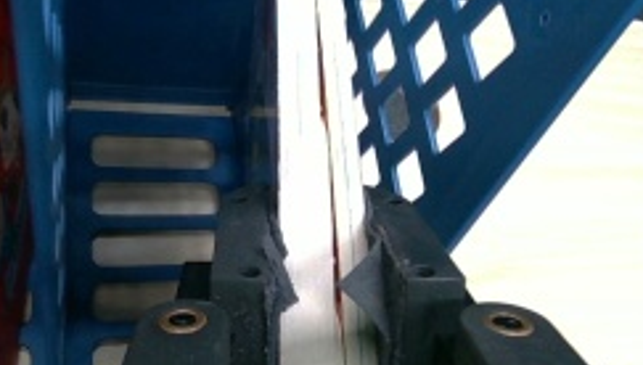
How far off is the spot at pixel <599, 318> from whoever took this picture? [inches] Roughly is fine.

13 inches

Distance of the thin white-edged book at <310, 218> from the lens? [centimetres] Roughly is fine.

10 centimetres

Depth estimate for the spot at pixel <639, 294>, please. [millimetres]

345 millimetres

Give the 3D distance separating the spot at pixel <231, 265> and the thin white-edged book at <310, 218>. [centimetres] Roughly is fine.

2 centimetres

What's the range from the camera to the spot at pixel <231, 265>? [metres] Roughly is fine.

0.08 metres

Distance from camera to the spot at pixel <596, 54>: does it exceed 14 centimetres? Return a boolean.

false

